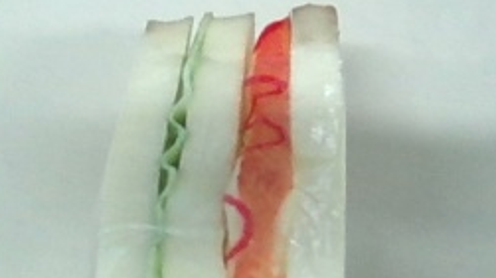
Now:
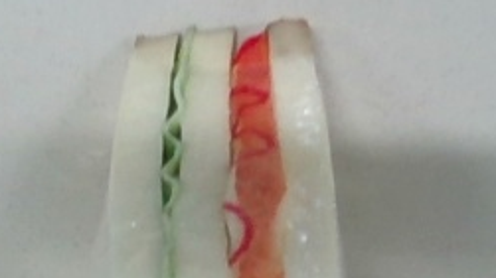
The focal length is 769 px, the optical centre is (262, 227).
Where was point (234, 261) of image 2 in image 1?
moved
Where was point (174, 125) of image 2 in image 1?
moved
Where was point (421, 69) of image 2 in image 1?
out of view
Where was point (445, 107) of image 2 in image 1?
out of view
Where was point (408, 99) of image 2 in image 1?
out of view
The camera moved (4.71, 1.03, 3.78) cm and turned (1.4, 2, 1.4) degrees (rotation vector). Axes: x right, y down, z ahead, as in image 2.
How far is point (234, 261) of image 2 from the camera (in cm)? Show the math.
In image 1: it moved, so can't triangulate
Depth: about 15.1 cm
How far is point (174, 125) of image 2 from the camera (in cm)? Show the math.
In image 1: it moved, so can't triangulate
Depth: about 16.7 cm
